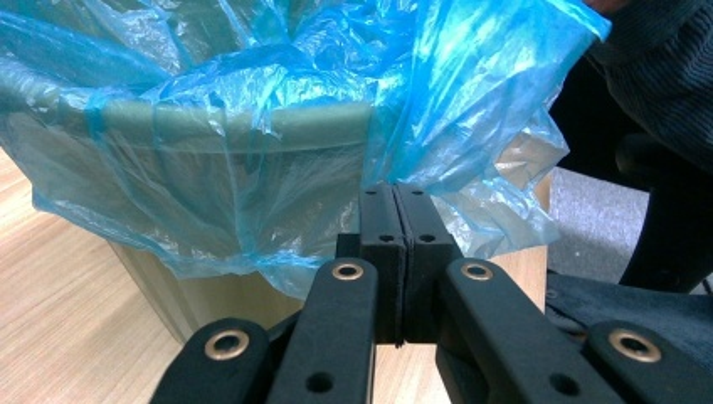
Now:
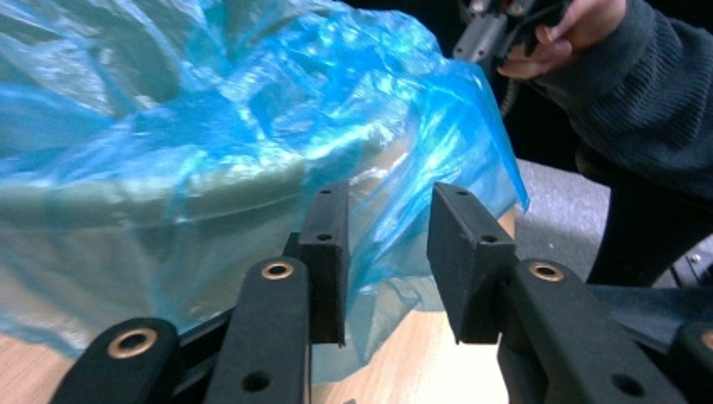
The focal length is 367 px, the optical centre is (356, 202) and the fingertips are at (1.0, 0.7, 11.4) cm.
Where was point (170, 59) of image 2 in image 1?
[238, 34]
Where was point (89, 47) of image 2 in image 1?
[168, 19]
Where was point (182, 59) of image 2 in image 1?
[248, 36]
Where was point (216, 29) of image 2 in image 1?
[281, 8]
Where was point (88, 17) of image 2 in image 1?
out of view
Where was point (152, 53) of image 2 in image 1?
[222, 27]
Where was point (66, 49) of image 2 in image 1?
[150, 18]
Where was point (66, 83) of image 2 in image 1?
[148, 48]
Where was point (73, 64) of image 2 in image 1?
[155, 32]
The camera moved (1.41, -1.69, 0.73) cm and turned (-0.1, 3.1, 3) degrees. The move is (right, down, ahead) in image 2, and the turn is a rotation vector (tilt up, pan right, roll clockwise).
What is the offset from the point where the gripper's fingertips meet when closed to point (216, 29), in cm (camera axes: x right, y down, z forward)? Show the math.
Same point in image 1: (281, 8)
Lens distortion: small, but there's too little parallax to triangulate reliably
Estimated depth ~ 23.2 cm
Right of the camera ~ -9.0 cm
Down from the camera ~ -11.0 cm
Offset = (right, down, depth) - fingertips = (-9.0, -11.0, 23.2) - (1.0, 0.7, 11.4) = (-10.0, -11.7, 11.8) cm
Would the fingertips close on that exact spot? no
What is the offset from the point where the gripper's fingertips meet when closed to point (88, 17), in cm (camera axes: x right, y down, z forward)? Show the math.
Same point in image 1: out of view, so can't triangulate
Estimated depth ~ 19.7 cm
Right of the camera ~ -14.6 cm
Down from the camera ~ -10.0 cm
Offset = (right, down, depth) - fingertips = (-14.6, -10.0, 19.7) - (1.0, 0.7, 11.4) = (-15.6, -10.7, 8.3) cm
Would the fingertips close on that exact spot? no
